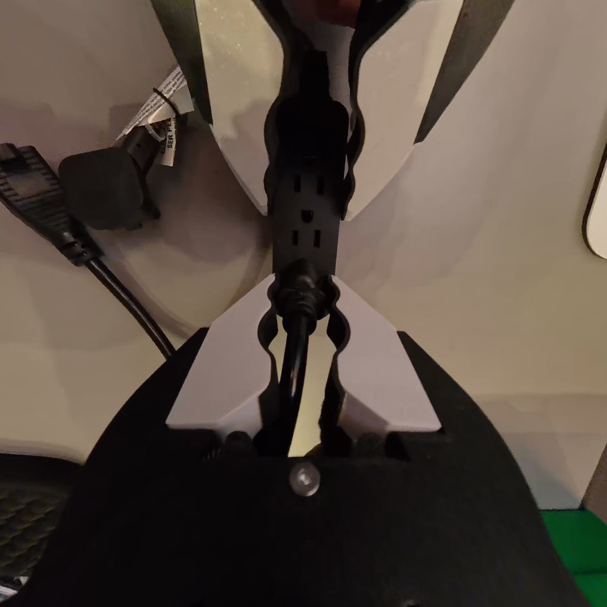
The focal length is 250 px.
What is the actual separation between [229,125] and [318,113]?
0.182 feet

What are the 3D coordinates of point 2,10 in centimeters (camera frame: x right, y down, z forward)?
(-15.7, -15.3, 13.3)

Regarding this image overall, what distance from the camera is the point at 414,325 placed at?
193 millimetres

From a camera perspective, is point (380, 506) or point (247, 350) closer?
point (380, 506)

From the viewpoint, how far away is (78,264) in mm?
160

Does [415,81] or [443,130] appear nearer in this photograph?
[415,81]

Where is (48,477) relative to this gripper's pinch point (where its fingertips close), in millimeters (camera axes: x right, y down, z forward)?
(-209, 157, 55)

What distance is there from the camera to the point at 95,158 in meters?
0.123

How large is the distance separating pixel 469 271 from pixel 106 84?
0.832ft

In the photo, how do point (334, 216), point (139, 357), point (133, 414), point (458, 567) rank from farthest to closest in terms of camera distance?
point (139, 357)
point (334, 216)
point (133, 414)
point (458, 567)

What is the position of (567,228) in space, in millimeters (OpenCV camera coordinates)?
(181, -52, 174)

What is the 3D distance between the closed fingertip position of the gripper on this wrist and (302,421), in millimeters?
131

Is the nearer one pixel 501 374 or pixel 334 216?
pixel 334 216

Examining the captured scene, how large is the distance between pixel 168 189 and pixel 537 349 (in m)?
0.294

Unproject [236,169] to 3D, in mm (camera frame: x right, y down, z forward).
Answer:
(-31, -62, 117)

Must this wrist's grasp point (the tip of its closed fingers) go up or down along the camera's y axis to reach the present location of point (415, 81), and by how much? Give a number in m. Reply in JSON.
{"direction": "up", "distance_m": 0.060}

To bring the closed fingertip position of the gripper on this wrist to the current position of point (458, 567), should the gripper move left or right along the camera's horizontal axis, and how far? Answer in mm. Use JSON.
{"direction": "right", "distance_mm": 24}

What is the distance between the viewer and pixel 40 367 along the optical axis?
0.637 feet

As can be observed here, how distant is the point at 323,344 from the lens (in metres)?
0.196

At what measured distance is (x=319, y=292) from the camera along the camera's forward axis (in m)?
0.122

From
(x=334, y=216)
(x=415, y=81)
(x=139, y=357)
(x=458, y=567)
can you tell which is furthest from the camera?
(x=139, y=357)

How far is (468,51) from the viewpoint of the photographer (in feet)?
0.258

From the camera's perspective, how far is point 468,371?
20.6 centimetres

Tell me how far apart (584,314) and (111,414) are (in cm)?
38.0

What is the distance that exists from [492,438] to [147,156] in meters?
0.182

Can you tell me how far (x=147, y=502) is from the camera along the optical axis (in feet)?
0.151

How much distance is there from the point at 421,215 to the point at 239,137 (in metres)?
0.124
